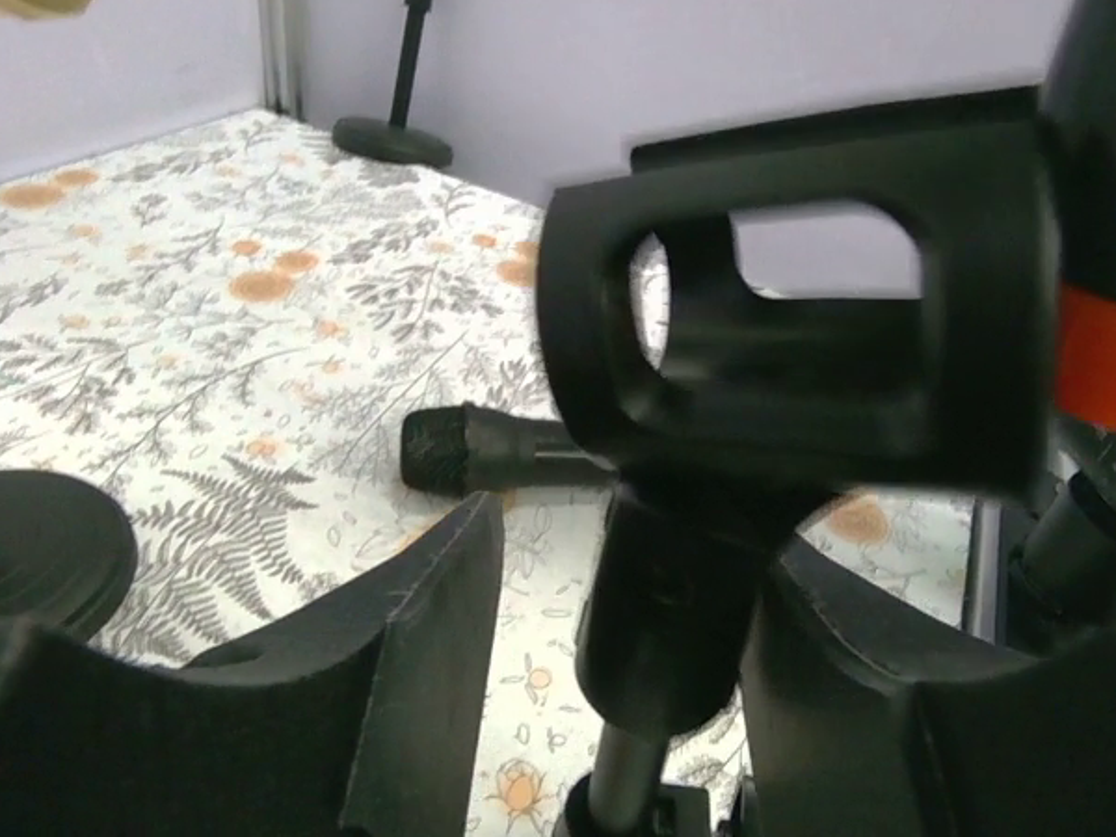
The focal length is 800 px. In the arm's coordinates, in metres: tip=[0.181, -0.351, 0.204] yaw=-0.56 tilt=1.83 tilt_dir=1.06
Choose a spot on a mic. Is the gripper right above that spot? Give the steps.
Mic: pixel (473, 447)
Spot straight below the gripper: below the picture
Offset right in the picture ≈ -0.048 m
Offset up in the picture ≈ 0.186 m
Picture right, in the arm's axes = (cos(yaw), sin(yaw)) = (cos(-0.56), sin(-0.56)) = (0.847, -0.531)
Picture up, in the arm's axes = (-sin(yaw), cos(yaw)) = (0.531, 0.847)
Move = offset right × picture right + offset up × picture up = -0.048 × (0.847, -0.531) + 0.186 × (0.531, 0.847) = (0.058, 0.183) m
Target = tip + move = (0.181, -0.351) + (0.058, 0.183) = (0.239, -0.168) m
Distance to move = √(0.058² + 0.183²) = 0.192 m
Lined up (within 0.02 m)? 0.192 ≥ 0.02, so no
